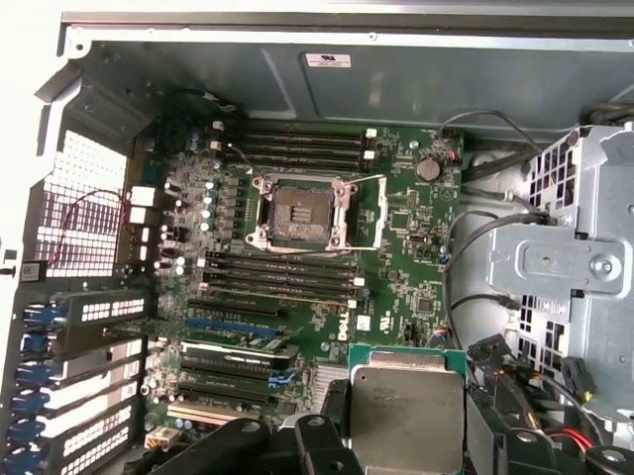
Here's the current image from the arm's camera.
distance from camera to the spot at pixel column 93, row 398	319 mm.
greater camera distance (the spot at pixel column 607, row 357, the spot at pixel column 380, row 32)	The spot at pixel column 607, row 357.
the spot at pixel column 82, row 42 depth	252 mm.
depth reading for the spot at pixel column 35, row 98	260 mm.
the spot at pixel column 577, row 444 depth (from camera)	242 mm.
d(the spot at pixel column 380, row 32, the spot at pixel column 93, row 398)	345 mm.
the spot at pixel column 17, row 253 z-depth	246 mm.
